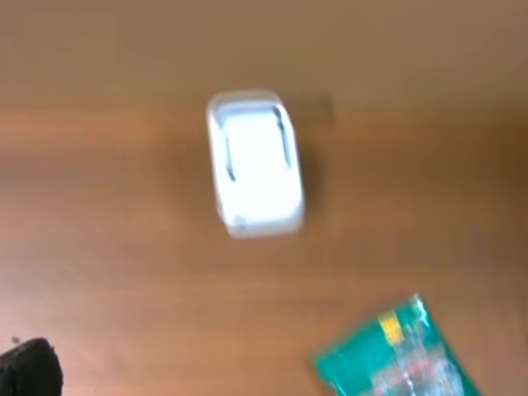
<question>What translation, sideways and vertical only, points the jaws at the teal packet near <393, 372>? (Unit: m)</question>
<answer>right: 0.096 / down: 0.290</answer>
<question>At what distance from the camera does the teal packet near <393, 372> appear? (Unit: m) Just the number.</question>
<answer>0.467</answer>
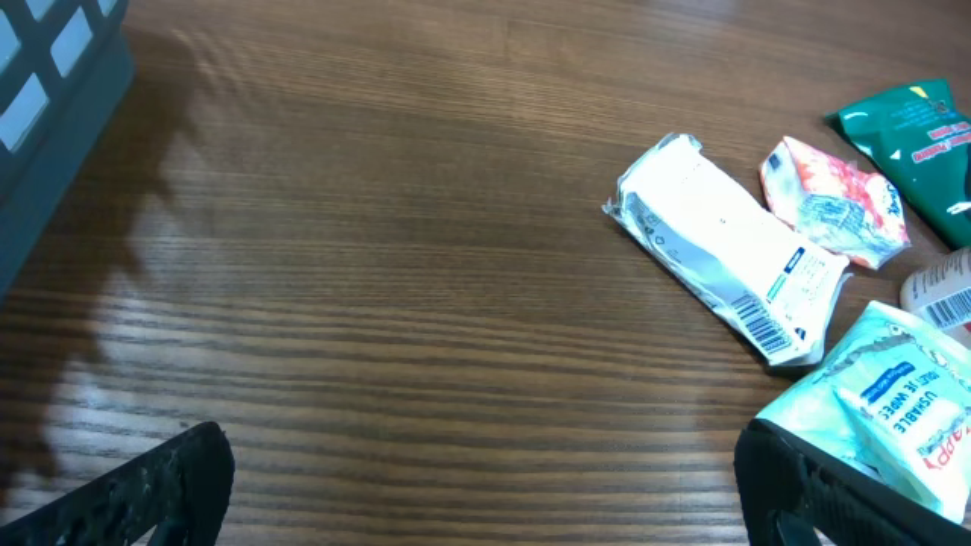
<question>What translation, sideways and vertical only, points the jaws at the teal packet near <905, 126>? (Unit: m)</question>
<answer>right: 0.290 / up: 0.015</answer>
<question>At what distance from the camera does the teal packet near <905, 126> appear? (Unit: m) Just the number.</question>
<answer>0.338</answer>
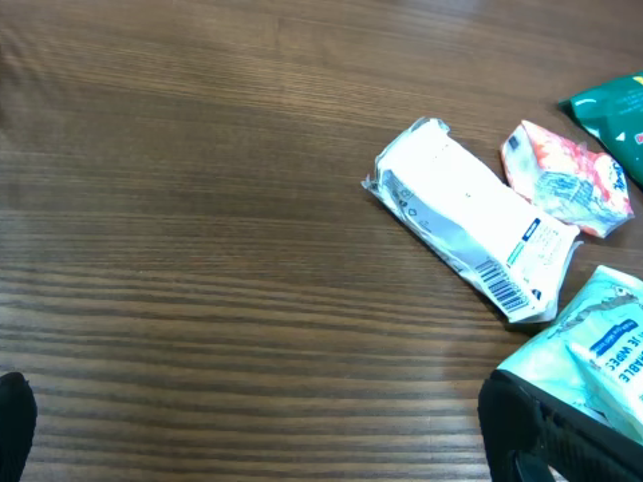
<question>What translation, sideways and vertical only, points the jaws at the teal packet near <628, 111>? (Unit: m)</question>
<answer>right: 0.290 / up: 0.015</answer>
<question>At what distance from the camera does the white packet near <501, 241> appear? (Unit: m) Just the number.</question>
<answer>0.236</answer>
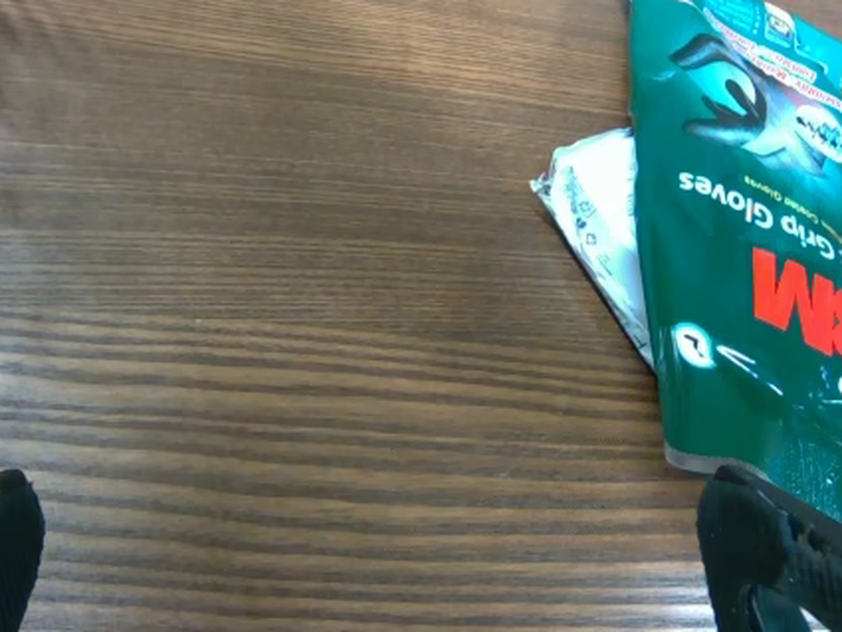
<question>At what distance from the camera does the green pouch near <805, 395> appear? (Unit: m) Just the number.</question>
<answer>0.203</answer>
